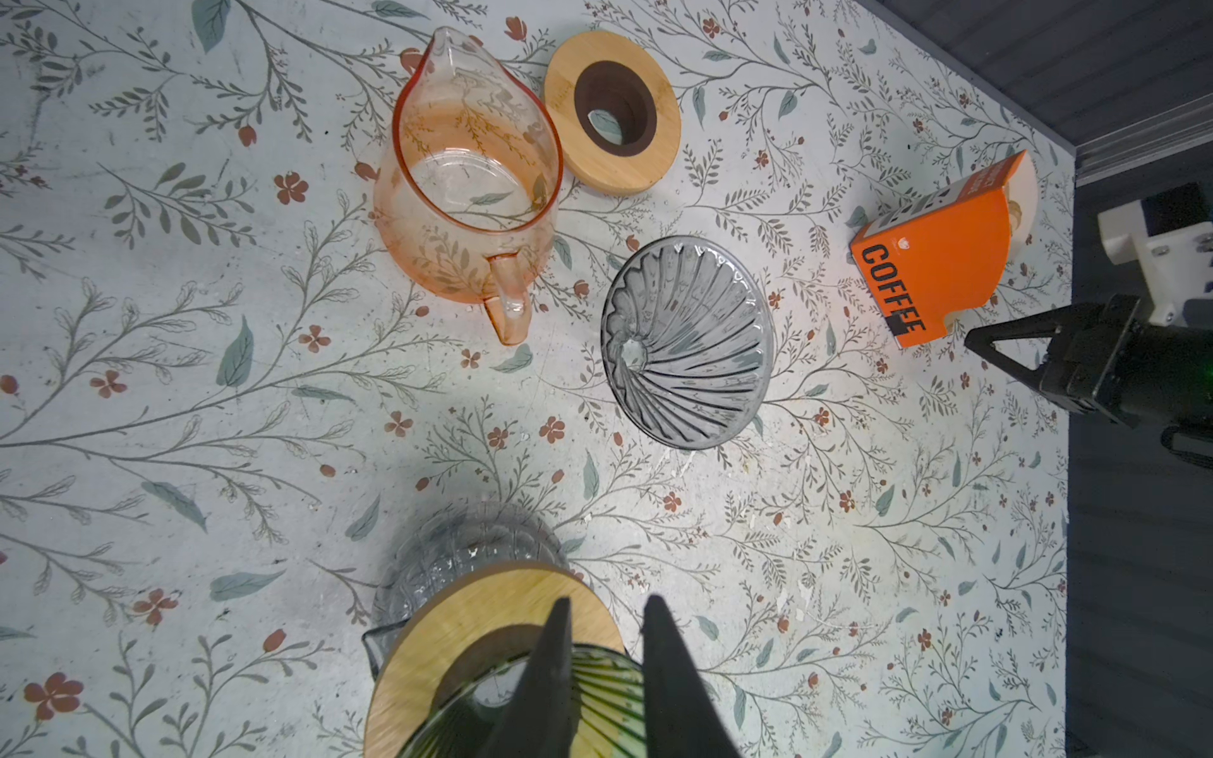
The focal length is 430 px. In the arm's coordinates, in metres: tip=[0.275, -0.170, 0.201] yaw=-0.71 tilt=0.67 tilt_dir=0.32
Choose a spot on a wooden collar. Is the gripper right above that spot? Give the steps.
Wooden collar: pixel (446, 616)
Where the gripper would land: (489, 494)
Offset right in the image ~ -0.029 m
Offset up in the image ~ -0.025 m
Image right, in the arm's axes = (cos(yaw), sin(yaw)) = (cos(-0.71), sin(-0.71)) = (0.758, -0.652)
Image up, in the arm's axes = (-sin(yaw), cos(yaw)) = (0.652, 0.758)
Move = offset right * image right + offset up * image up = -0.029 * (0.758, -0.652) + (-0.025) * (0.652, 0.758) = (-0.038, 0.000) m
Target = tip + move = (0.275, -0.170) + (-0.038, 0.000) = (0.237, -0.170) m
Length of the move = sqrt((-0.038)**2 + 0.000**2) = 0.038 m
Lined up (within 0.02 m)? 0.038 >= 0.02, so no
